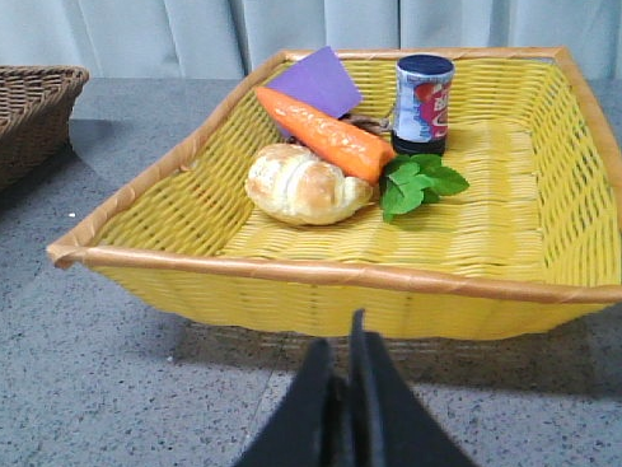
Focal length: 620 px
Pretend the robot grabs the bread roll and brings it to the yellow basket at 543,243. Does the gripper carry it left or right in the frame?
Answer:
Right
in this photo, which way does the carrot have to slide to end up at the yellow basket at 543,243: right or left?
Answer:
Right
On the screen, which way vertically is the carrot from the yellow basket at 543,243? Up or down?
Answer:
Up
